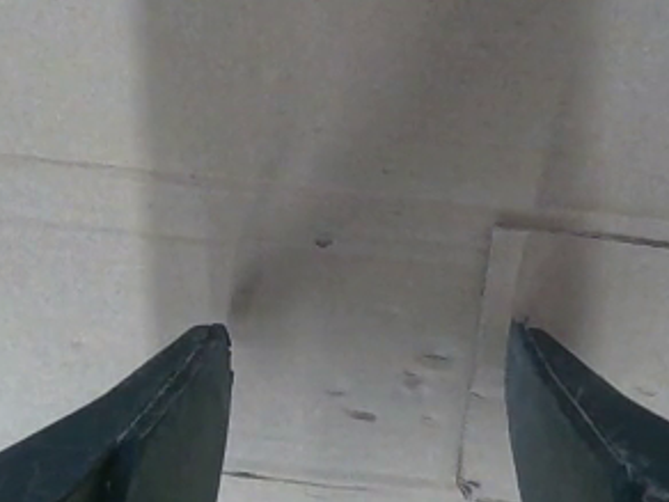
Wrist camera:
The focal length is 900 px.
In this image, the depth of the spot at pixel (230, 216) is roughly 148 mm.
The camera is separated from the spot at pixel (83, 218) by 153 mm.
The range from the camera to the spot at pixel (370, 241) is 147 mm.
